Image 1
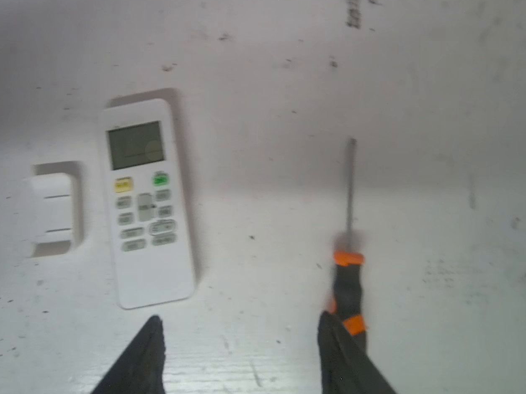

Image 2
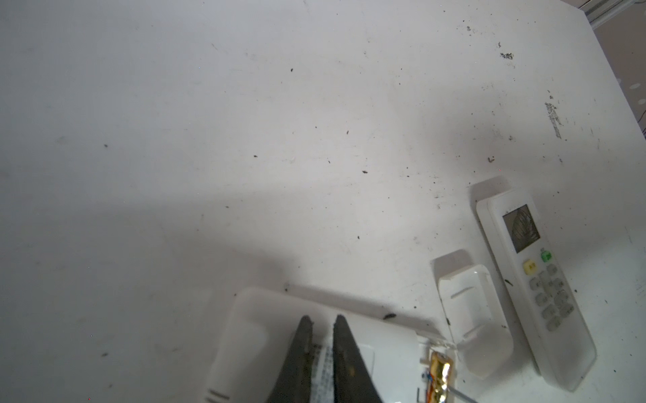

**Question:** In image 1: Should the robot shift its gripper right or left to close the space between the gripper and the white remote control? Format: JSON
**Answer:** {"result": "left"}

